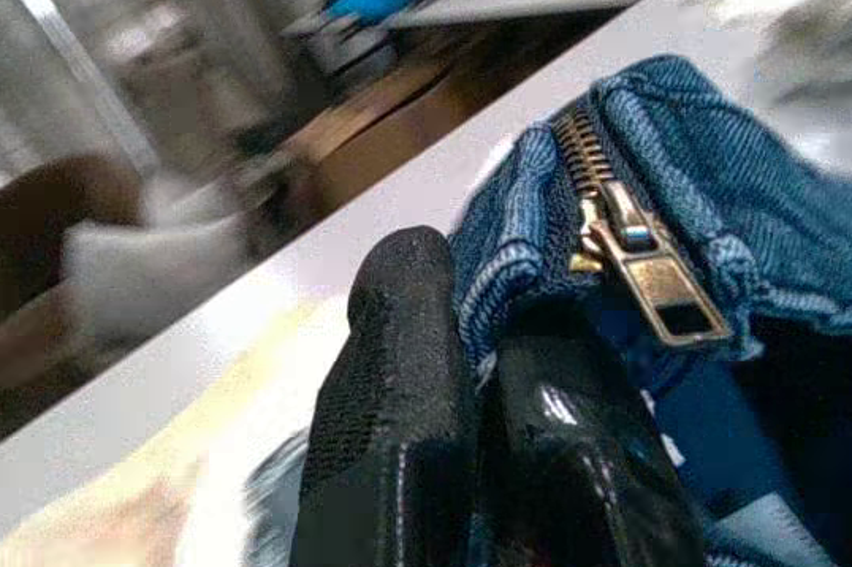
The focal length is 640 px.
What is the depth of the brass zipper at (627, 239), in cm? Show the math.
Actual size ~ 1.1 cm
Endpoints: (580, 272), (658, 218)
Size in the image = sqrt((658 - 580)**2 + (272 - 218)**2) = 95 px
Distance from the camera = focal length * actual size / size in the image = 640 * 1.1 / 95 = 7.4 cm
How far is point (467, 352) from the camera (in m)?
0.067
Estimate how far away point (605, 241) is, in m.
0.071
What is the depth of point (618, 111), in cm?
7.9
